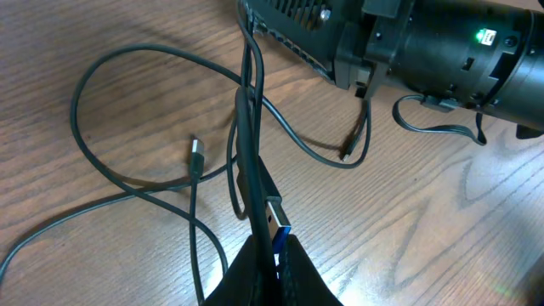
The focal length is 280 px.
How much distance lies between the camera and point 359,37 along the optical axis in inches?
5.48

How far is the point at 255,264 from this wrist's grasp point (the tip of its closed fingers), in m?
0.02

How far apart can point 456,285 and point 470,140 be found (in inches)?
6.88

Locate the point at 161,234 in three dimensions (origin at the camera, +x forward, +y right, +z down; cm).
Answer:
(23.3, -9.5, 6.8)

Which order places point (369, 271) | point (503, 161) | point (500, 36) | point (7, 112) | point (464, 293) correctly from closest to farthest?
point (500, 36) < point (7, 112) < point (369, 271) < point (464, 293) < point (503, 161)

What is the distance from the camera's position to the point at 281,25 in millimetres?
167

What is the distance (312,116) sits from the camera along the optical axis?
28.5cm

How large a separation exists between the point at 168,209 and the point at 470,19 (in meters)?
0.24

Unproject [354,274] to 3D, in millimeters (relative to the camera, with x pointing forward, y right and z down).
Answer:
(279, 81, 123)

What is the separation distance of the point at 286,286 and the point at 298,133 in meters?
0.22

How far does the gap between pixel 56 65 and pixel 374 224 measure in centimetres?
32.8

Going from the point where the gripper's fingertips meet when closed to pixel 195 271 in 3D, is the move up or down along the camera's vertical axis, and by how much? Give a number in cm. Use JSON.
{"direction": "down", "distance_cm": 6.8}

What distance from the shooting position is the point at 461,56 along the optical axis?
137 mm

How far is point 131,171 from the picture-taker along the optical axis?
23.2 centimetres

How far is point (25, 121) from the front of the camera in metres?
0.21

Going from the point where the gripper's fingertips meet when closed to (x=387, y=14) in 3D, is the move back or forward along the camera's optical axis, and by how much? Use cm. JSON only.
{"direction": "forward", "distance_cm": 2.9}

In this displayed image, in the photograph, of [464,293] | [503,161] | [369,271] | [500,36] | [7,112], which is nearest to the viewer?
[500,36]

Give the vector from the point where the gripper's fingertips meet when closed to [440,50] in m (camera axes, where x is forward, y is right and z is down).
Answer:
(0.044, 0.086, -0.086)

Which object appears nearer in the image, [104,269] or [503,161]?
[104,269]

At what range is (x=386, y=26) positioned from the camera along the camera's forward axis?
0.13 m

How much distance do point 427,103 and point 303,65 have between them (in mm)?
151

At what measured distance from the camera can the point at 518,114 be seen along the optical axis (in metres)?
0.14

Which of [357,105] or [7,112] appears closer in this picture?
[7,112]

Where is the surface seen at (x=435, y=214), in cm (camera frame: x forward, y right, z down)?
(31.6, 18.6, 7.1)

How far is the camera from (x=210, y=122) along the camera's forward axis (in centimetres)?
25.5

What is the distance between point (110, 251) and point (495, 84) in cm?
28.2

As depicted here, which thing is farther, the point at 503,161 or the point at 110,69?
the point at 503,161
